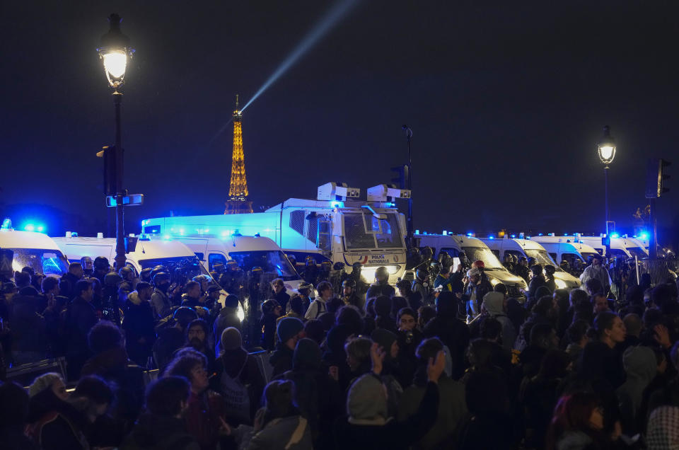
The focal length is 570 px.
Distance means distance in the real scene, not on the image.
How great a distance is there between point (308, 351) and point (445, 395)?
113 centimetres

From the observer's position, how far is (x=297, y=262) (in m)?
17.2

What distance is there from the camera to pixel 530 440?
15.7 feet

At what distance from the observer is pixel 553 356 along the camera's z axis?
4656 millimetres

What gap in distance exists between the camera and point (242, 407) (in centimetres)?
490

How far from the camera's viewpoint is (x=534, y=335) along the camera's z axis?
5367mm

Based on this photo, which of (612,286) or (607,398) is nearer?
(607,398)

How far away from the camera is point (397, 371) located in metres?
5.36

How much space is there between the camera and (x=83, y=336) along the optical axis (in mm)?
6996

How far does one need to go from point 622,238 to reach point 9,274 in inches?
931

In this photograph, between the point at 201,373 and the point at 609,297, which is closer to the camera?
the point at 201,373

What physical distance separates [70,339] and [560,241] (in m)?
22.2

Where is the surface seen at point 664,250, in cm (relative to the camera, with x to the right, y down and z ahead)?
(1547, 120, 2733)

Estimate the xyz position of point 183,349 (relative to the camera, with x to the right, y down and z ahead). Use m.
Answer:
(-1.30, 1.03, 4.78)

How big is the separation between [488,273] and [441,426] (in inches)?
522

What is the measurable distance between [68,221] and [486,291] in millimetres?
74085

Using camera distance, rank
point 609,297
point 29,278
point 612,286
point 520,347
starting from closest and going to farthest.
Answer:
point 520,347
point 29,278
point 609,297
point 612,286

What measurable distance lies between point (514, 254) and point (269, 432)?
61.2ft

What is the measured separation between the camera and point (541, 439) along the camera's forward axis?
4.67 metres

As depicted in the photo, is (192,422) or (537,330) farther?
(537,330)

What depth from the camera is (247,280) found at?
11.4 meters

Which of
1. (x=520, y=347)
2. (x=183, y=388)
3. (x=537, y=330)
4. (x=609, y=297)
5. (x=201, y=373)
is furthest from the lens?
(x=609, y=297)

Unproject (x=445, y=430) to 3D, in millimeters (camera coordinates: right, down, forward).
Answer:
(774, 1493, 4172)
